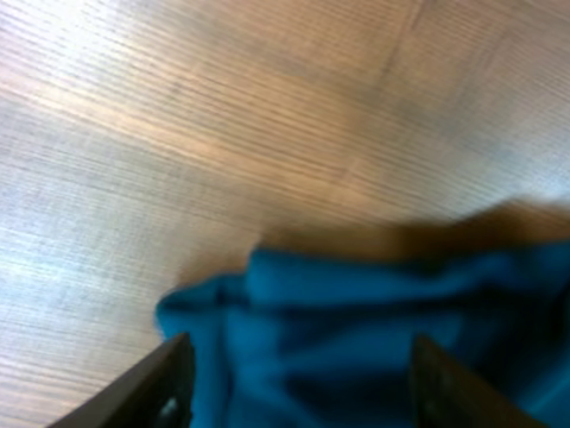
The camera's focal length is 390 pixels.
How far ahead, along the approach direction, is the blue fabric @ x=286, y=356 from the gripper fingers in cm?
~6.0 centimetres
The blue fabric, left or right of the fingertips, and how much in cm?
0.8 centimetres to the left
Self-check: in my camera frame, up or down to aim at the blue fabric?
Down
